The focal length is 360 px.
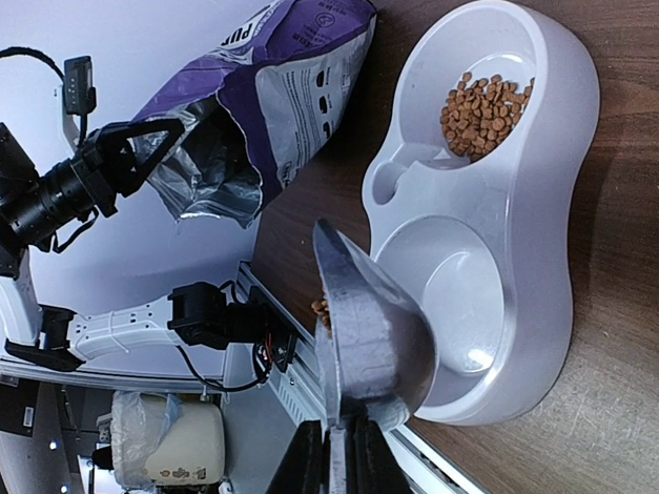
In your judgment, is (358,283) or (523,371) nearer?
(358,283)

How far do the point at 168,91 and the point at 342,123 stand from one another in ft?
0.767

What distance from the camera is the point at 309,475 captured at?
64 mm

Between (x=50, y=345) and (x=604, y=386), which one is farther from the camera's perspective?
(x=50, y=345)

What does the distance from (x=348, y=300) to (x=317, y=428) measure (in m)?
0.036

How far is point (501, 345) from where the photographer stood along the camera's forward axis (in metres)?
0.161

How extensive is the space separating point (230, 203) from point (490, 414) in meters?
0.293

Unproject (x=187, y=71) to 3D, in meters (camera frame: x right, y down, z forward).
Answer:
(-0.122, -0.150, 0.264)

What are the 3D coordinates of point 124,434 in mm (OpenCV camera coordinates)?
(-415, 380, 571)

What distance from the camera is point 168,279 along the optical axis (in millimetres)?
682

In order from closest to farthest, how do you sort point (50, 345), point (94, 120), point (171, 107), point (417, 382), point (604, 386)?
1. point (417, 382)
2. point (604, 386)
3. point (171, 107)
4. point (50, 345)
5. point (94, 120)

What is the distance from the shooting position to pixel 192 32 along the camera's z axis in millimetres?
580

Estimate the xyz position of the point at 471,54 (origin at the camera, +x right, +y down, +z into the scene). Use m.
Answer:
(0.111, -0.151, 0.237)

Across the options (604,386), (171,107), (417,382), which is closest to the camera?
(417,382)

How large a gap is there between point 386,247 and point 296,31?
0.245 meters

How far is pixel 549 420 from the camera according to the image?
6.70 inches

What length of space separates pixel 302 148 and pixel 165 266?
471mm

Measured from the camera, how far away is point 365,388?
9.0 cm

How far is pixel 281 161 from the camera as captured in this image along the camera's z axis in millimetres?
320

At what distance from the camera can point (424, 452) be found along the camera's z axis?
25.1cm

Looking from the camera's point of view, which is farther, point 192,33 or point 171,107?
point 192,33

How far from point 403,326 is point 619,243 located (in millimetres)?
151

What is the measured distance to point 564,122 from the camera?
6.32 inches
